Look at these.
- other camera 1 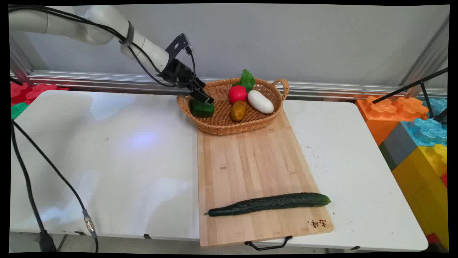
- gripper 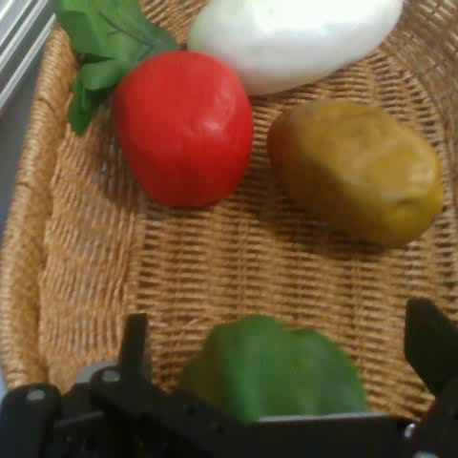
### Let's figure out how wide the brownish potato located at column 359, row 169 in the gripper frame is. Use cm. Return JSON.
{"answer_cm": 5.7}

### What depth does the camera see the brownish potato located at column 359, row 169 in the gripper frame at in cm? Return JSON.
{"answer_cm": 26.1}

